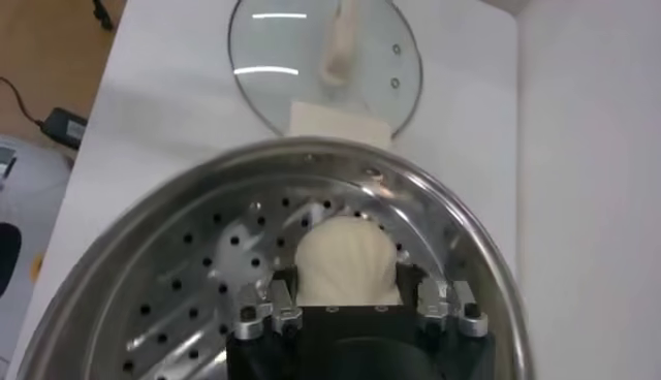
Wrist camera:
Please report the distance between the lens and the baozi at [347, 260]. No need to be exact. Answer in a sentence. The range from the camera to the baozi at [347, 260] is 23 cm.
So how far is the steamer at [155, 240] from pixel [589, 52]? No need to be exact. Answer in a sentence. In the real scene, the steamer at [155, 240] and pixel [589, 52] are separated by 60 cm, point to point.
How far from the camera would you say the steamer at [155, 240] is? No need to be exact. Answer in a sentence. As far as I can tell, the steamer at [155, 240] is 24 cm from the camera.
Order pixel [589, 52] and pixel [623, 229] by distance to the camera: which is closest? Answer in a sentence. In this photo, of pixel [589, 52] and pixel [623, 229], the one closer to the camera is pixel [623, 229].
What's the camera depth reading for pixel [382, 66]? No need to be exact. Answer in a sentence. From where the picture was taken, pixel [382, 66] is about 50 cm away.
